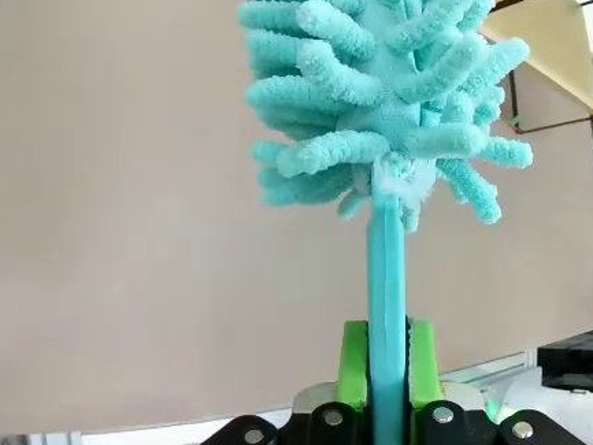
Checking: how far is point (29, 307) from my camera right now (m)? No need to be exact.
Close to 0.35 meters.
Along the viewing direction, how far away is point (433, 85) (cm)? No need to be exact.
It's roughly 11 centimeters from the lens.
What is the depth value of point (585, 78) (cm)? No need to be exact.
I'd estimate 64 centimeters.
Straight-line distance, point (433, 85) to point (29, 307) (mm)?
It's about 355 millimeters.
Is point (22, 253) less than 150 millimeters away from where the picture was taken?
No.
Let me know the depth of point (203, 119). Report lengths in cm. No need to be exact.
46 centimeters or so.
